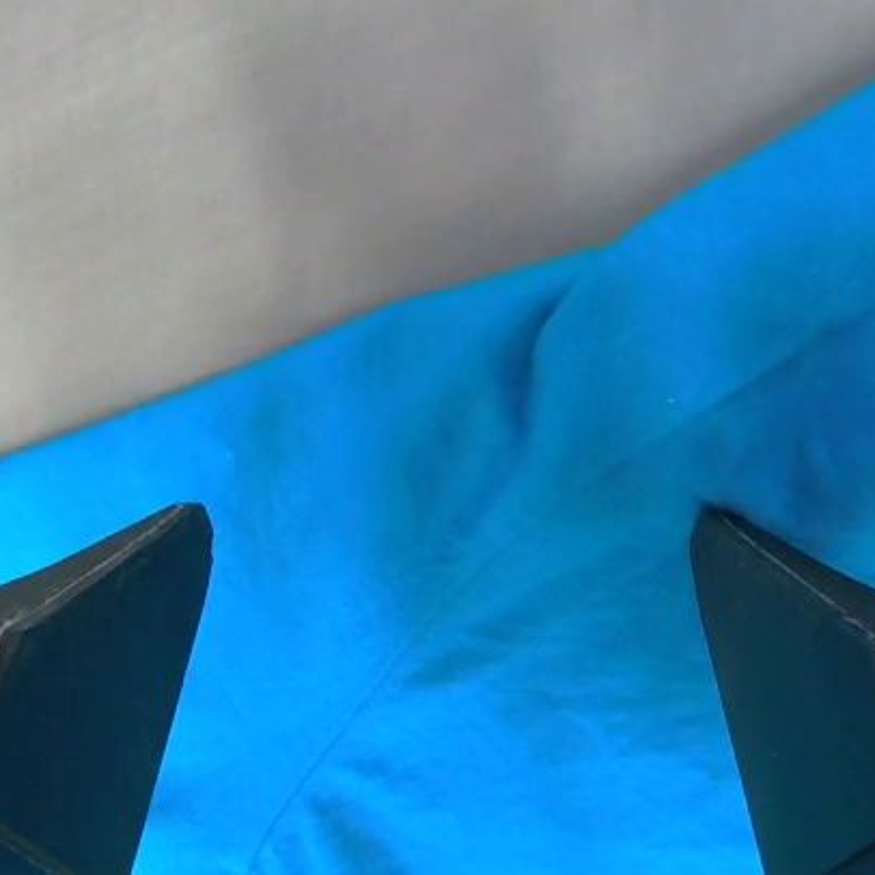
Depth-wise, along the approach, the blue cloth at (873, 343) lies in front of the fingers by 11 mm.
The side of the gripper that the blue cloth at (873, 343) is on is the right.
